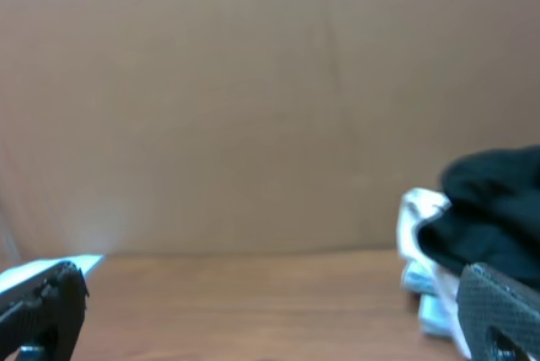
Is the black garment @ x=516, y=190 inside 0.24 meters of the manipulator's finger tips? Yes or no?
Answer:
no
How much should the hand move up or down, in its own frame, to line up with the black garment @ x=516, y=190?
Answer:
0.145 meters down
